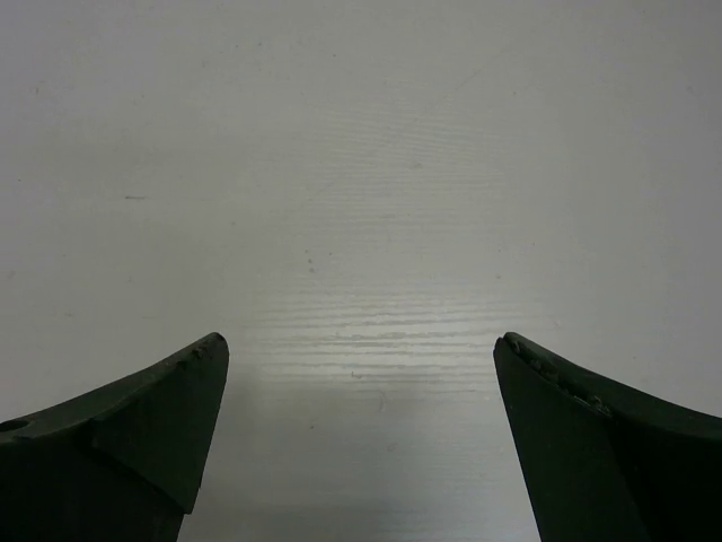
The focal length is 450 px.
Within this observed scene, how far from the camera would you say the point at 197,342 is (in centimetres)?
13.1

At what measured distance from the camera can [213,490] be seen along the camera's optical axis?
196 mm

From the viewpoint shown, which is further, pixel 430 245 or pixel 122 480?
pixel 430 245

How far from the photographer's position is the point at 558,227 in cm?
24.9

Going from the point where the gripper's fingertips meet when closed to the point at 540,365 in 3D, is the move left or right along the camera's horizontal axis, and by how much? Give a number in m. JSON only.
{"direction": "right", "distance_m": 0.046}

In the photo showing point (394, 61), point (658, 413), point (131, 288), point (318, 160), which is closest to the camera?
point (658, 413)

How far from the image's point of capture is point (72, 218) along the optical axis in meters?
0.218

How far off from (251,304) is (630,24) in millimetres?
302

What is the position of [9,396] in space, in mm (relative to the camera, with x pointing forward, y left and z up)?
(196, 159, -55)

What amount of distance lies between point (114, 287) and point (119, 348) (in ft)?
0.097

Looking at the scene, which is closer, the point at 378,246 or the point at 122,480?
the point at 122,480

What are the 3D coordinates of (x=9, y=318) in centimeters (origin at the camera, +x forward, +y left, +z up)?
(20.3, 16.6, -2.1)

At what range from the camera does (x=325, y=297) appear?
22.4 centimetres

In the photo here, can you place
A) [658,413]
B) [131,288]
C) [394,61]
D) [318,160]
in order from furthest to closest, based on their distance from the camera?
[394,61] > [318,160] > [131,288] > [658,413]

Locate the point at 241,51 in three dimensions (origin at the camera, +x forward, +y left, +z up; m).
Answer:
(0.251, 0.071, 0.127)

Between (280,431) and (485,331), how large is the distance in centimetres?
11.3

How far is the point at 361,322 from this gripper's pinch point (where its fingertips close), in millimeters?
74

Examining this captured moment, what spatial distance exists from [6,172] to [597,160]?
321 mm

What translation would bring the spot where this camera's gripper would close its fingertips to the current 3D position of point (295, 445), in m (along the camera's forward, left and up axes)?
(0.057, 0.031, -0.056)

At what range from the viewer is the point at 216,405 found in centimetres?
13.5

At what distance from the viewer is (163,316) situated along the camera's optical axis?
0.212 metres

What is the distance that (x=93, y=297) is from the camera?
0.690 ft

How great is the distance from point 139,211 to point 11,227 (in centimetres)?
5.9

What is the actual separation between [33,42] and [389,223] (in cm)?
21.6

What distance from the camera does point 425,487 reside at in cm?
20.8

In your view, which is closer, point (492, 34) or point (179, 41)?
point (179, 41)

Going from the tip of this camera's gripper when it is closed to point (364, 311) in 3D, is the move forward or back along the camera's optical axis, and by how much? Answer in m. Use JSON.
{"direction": "forward", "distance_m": 0.076}
